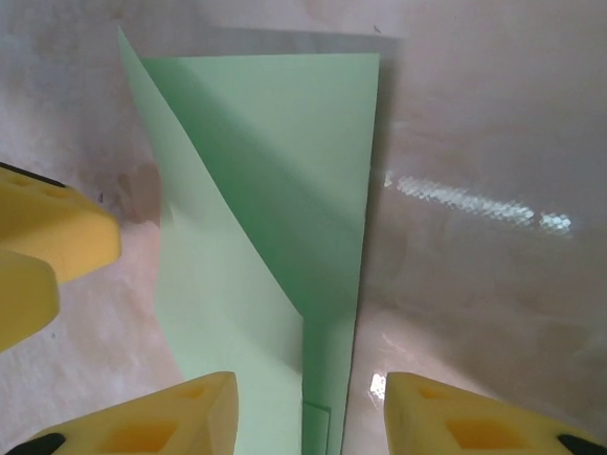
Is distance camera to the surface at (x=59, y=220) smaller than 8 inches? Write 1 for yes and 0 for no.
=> 1
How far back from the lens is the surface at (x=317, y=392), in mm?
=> 126 millimetres
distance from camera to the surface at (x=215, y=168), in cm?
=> 14.3 centimetres
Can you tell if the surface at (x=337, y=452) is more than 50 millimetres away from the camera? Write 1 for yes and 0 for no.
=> 1
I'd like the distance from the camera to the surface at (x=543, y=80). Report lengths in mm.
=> 86 millimetres
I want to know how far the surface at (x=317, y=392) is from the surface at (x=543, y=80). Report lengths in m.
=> 0.103 metres
